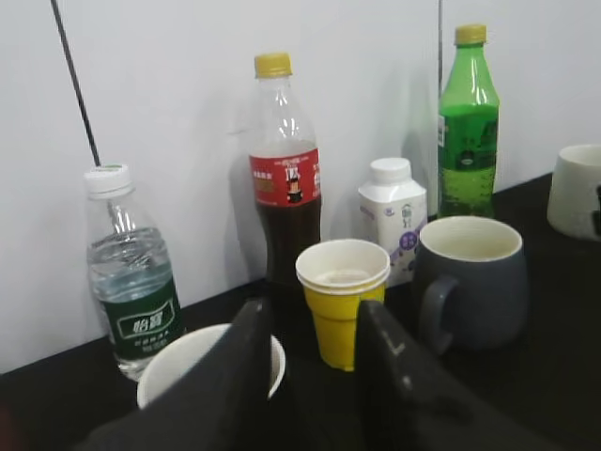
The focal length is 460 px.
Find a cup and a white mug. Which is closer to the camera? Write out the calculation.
Cup: at (341, 272), depth ≈ 39.5 cm
White mug: at (575, 197), depth ≈ 51.4 cm
Comparison: 39.5 < 51.4
Closer: cup
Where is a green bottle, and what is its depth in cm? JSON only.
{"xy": [468, 119], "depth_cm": 47.3}
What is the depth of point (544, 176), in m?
0.717
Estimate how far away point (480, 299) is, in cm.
35.0
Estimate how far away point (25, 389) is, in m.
0.379
